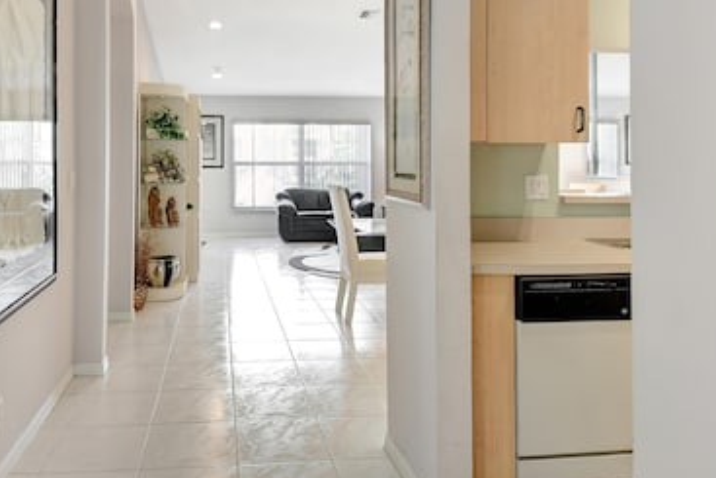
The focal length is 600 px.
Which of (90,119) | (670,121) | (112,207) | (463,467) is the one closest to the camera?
(670,121)

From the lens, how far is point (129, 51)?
4.38m

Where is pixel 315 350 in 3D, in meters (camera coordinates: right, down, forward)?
(-0.30, 0.72, 3.99)

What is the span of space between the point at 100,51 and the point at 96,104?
0.95ft

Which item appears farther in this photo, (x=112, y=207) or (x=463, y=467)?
(x=112, y=207)

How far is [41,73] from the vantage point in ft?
7.81

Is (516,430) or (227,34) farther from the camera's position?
(227,34)

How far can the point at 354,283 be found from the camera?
4549mm

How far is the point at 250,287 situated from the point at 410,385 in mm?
3823

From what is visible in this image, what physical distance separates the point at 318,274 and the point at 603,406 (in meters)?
4.61

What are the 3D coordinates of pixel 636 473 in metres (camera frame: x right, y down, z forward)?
(0.48, 0.41, 1.19)

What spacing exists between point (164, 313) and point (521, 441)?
10.9 feet

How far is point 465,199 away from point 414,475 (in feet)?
3.38

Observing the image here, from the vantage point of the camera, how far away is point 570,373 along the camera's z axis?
2.29m

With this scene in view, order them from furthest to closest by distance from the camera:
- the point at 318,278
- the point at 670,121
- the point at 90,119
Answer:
the point at 318,278 → the point at 90,119 → the point at 670,121

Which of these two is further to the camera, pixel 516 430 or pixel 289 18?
pixel 289 18

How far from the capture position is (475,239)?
273 centimetres

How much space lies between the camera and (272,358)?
381cm

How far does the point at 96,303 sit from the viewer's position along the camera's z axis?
3227 mm

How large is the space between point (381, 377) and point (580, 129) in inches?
70.1

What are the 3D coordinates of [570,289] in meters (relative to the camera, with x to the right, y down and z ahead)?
(0.72, 0.17, 2.24)

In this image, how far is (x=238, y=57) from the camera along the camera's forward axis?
26.4 ft

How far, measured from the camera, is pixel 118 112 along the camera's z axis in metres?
4.50
